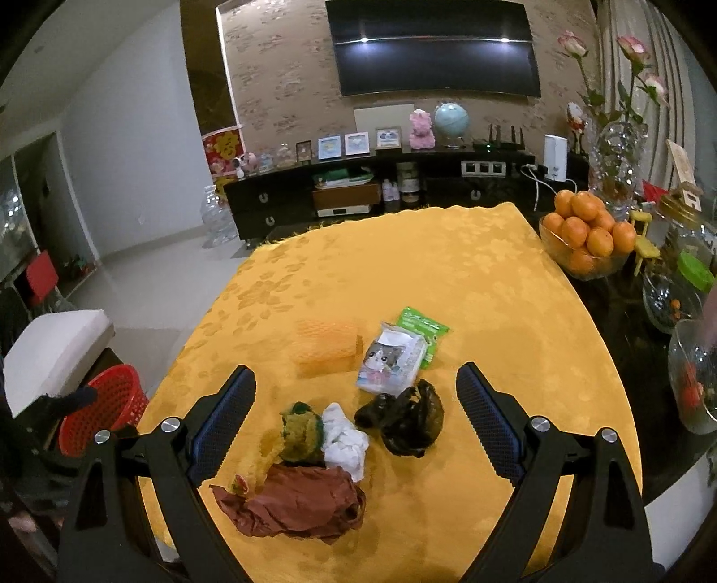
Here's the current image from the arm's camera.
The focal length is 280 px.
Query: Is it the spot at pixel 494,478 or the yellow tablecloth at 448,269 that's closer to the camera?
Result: The spot at pixel 494,478
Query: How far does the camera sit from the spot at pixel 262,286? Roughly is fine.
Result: Around 0.47 m
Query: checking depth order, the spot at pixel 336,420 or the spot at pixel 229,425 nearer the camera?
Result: The spot at pixel 229,425
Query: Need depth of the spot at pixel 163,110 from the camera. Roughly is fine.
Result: Around 1.44 m
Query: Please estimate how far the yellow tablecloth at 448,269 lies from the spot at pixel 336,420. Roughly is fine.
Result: Around 0.30 m
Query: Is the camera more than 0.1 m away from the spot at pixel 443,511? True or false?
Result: True
